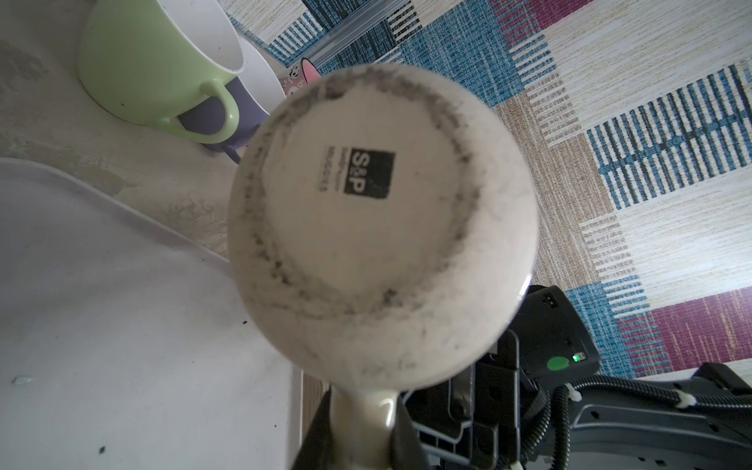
What move in the plane normal to the approach direction makes the tool tip face the handle located at column 212, row 87 head-on? 0.111 m to the left / 0.086 m up
Does the light green ceramic mug lie on the left-hand or right-hand side of the gripper? left
in gripper-cam coordinates, is the light green ceramic mug an up move or a down move? up
How far away from the viewer does the light green ceramic mug sit? ~0.180 m
Teleop check — nudging the hand 0.07 m forward, would it still be short of the handle located at column 212, row 87? (yes/no) yes
